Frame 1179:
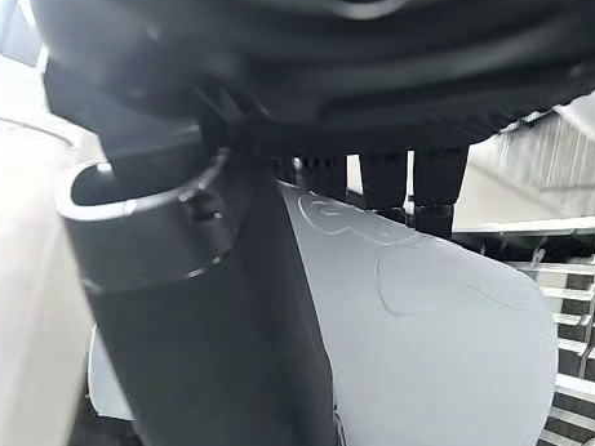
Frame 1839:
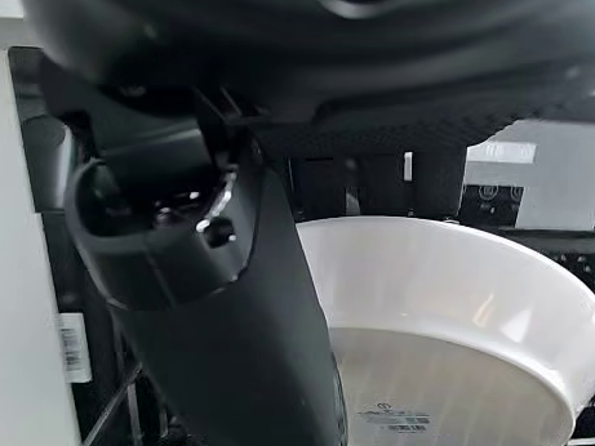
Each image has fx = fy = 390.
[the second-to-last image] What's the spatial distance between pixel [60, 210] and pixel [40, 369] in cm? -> 27.2 cm
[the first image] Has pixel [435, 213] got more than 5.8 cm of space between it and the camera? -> yes
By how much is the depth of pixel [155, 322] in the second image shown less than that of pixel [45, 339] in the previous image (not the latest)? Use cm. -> 21.5 cm
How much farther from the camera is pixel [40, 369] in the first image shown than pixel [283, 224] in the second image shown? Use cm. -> 20.0 cm
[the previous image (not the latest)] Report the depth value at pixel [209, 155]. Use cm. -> 6.2 cm
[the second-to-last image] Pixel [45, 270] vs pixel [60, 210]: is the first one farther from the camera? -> yes
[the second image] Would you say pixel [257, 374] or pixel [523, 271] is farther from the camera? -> pixel [523, 271]
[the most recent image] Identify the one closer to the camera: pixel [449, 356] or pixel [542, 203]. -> pixel [449, 356]
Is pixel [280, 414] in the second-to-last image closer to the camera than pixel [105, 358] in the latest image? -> yes
